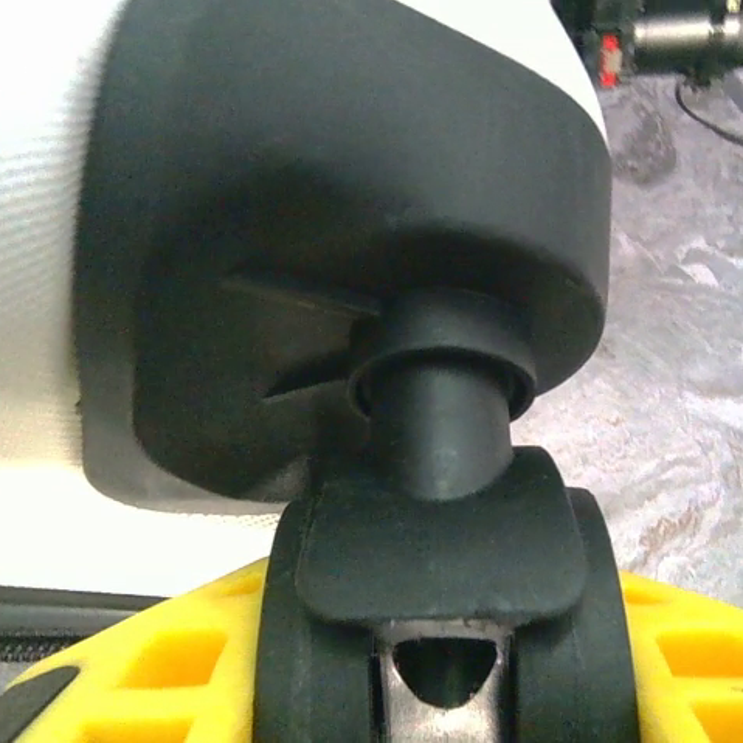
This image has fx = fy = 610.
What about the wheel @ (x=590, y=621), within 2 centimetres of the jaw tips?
No

